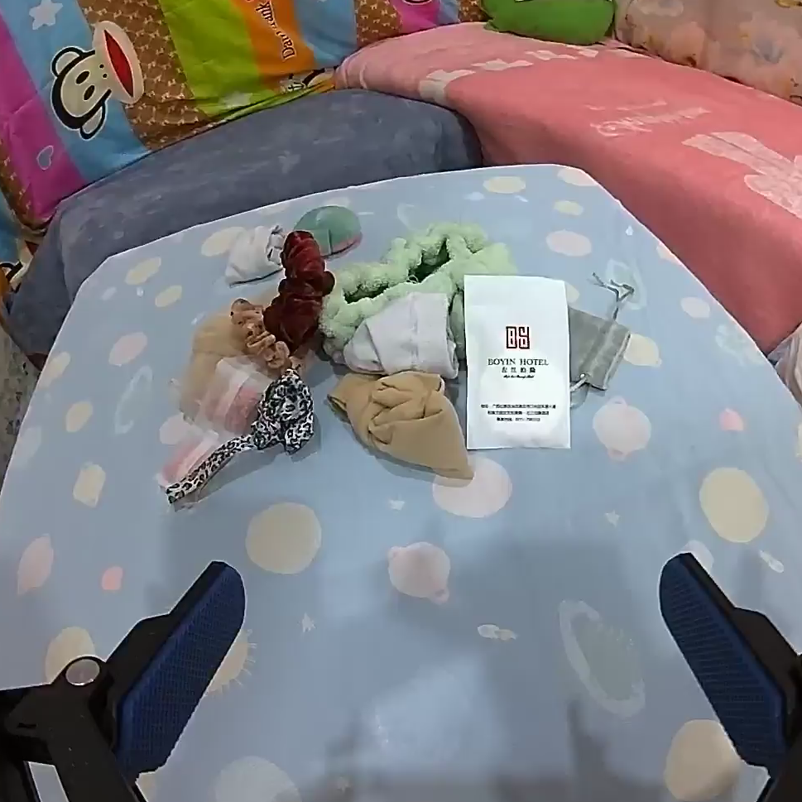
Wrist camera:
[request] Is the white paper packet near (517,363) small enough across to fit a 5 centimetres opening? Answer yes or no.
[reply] no
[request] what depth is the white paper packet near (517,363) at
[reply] 321 millimetres
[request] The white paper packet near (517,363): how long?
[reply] 112 millimetres
